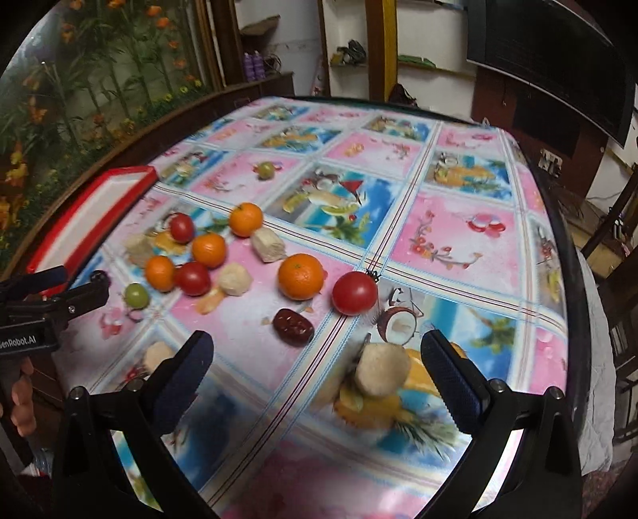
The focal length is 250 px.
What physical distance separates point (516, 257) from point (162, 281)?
33.6 cm

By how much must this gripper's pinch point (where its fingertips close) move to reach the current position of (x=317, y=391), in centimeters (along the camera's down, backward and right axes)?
(4.8, -1.9, 0.0)

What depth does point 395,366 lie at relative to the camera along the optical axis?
12.7 centimetres

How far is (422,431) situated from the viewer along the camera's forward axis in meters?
0.119

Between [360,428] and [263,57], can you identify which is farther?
[263,57]

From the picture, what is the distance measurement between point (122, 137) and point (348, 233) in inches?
49.88

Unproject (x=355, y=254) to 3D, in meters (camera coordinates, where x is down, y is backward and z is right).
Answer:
(-0.009, -0.222, 0.036)

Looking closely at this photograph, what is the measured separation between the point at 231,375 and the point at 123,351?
121mm

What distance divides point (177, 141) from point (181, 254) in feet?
4.054

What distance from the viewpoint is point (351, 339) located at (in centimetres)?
17.1

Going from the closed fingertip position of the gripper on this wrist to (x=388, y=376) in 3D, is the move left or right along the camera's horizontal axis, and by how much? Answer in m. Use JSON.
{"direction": "right", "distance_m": 0.040}

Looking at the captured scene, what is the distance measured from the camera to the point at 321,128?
1.430ft

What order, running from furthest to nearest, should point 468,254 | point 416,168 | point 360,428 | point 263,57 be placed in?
1. point 263,57
2. point 416,168
3. point 468,254
4. point 360,428

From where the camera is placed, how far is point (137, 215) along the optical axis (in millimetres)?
311

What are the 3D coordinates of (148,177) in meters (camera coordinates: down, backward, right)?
(-0.152, -0.341, -0.295)

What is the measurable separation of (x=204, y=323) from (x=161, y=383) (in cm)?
13.4

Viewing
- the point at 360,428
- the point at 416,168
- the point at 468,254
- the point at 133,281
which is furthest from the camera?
the point at 416,168

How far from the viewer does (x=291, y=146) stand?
383 millimetres

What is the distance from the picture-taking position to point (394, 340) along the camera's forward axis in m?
0.165

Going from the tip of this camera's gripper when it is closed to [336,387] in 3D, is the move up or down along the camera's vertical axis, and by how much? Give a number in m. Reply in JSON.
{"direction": "down", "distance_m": 0.046}

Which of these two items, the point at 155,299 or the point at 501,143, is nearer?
the point at 155,299

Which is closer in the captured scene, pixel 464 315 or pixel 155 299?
pixel 464 315

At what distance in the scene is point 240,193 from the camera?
0.306 meters

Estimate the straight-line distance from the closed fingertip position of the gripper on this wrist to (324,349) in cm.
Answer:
4.6

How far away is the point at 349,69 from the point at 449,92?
648mm

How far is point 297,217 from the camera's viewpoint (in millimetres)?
262

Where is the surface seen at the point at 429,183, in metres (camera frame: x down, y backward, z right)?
(-0.105, -0.285, 0.148)
